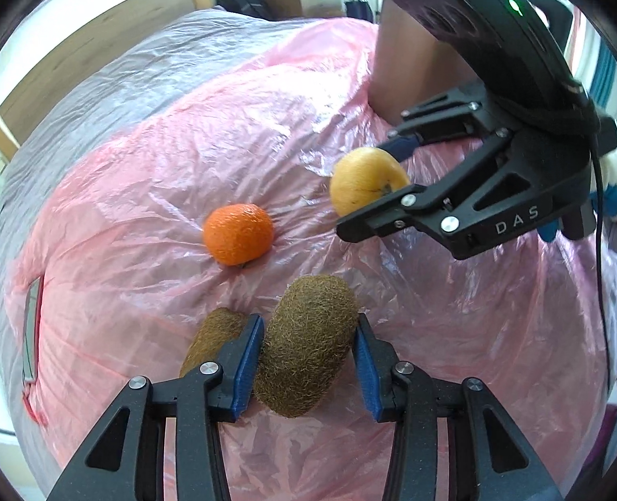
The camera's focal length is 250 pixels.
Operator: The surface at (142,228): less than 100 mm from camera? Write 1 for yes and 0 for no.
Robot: 0
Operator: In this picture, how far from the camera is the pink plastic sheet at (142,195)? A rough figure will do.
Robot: 185 mm
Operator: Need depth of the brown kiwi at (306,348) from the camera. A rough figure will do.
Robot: 93 mm
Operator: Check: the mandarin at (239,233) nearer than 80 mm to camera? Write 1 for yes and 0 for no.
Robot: 0
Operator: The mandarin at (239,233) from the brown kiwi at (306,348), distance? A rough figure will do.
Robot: 85 mm
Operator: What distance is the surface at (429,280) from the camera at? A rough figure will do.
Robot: 144 mm
